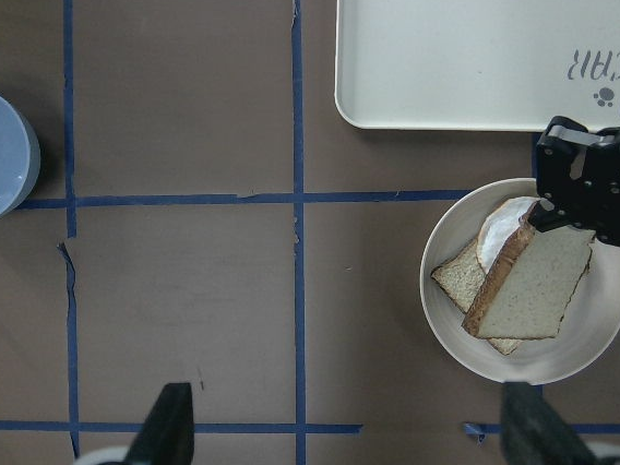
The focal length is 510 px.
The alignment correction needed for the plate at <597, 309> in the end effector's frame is 27.4cm to the right and 7.4cm down.
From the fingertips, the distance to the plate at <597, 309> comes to 43.6cm.
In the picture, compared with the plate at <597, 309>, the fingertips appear lower.
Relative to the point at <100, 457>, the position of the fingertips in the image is higher.
